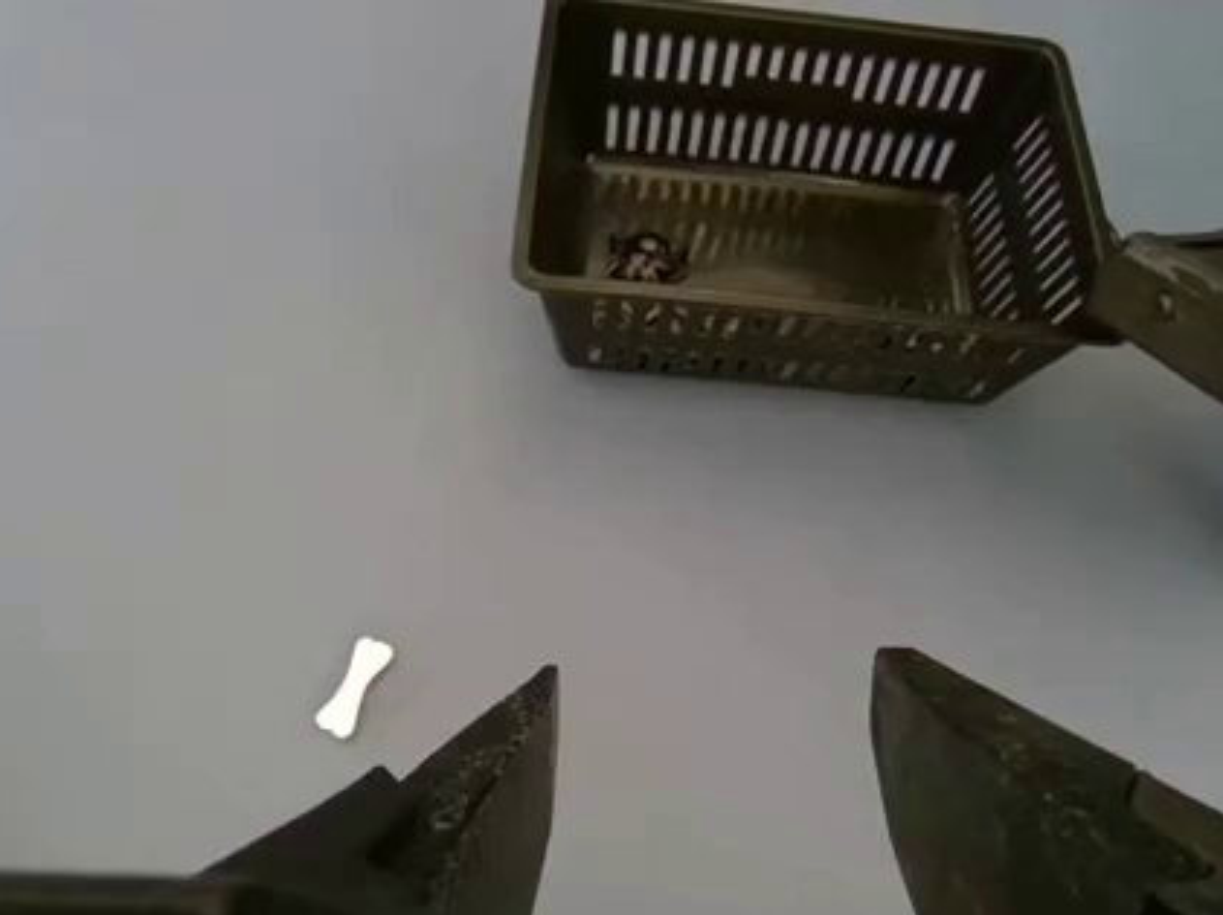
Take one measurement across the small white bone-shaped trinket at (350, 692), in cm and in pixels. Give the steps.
Real span ≈ 2.6 cm
Edges: (329, 734), (379, 639)
Span in the image = √((379 - 329)² + (734 - 639)²) = 107 px
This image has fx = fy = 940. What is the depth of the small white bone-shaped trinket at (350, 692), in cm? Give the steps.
Depth = focal length × real span / span in the image = 940 × 2.6 / 107 = 22.8 cm
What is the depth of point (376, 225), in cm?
29.8
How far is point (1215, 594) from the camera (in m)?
0.265
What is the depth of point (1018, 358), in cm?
25.0
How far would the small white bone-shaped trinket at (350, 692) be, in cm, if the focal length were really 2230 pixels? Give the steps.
Depth = focal length × real span / span in the image = 2230 × 2.6 / 107 = 54.2 cm
